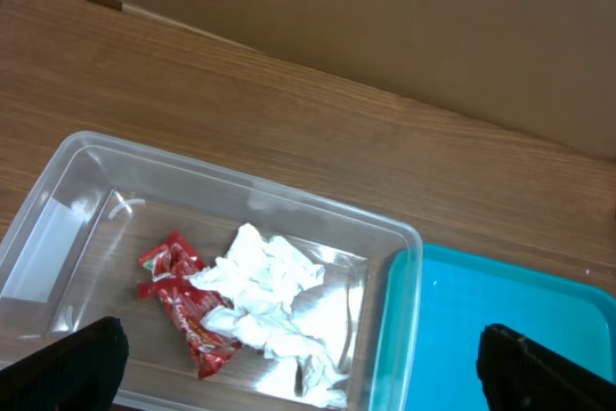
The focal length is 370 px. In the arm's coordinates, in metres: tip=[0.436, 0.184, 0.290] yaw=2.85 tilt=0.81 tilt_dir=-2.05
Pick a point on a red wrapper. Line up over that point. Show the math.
Red wrapper: pixel (184, 308)
Where the gripper would land: (247, 336)
Error right in the picture ≈ -0.058 m
Error up in the picture ≈ 0.024 m
Picture right, in the arm's axes = (cos(yaw), sin(yaw)) = (cos(2.85), sin(2.85)) = (-0.958, 0.287)
Picture up, in the arm's axes = (-sin(yaw), cos(yaw)) = (-0.287, -0.958)
Move = error right × picture right + error up × picture up = -0.058 × (-0.958, 0.287) + 0.024 × (-0.287, -0.958) = (0.049, -0.040) m
New position = tip + move = (0.436, 0.184) + (0.049, -0.040) = (0.485, 0.144) m
Length of the move = √(0.049² + (-0.040)²) = 0.063 m
Lined up already (within 0.02 m)? 0.063 ≥ 0.02, so no
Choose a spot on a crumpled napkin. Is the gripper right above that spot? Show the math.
Crumpled napkin: pixel (268, 290)
Where the gripper would land: (247, 336)
Error right in the picture ≈ 0.019 m
Error up in the picture ≈ 0.044 m
Picture right, in the arm's axes = (cos(yaw), sin(yaw)) = (cos(2.85), sin(2.85)) = (-0.958, 0.287)
Picture up, in the arm's axes = (-sin(yaw), cos(yaw)) = (-0.287, -0.958)
Move = error right × picture right + error up × picture up = 0.019 × (-0.958, 0.287) + 0.044 × (-0.287, -0.958) = (-0.031, -0.037) m
New position = tip + move = (0.436, 0.184) + (-0.031, -0.037) = (0.405, 0.147) m
Length of the move = √((-0.031)² + (-0.037)²) = 0.048 m
Lined up (within 0.02 m)? 0.048 ≥ 0.02, so no
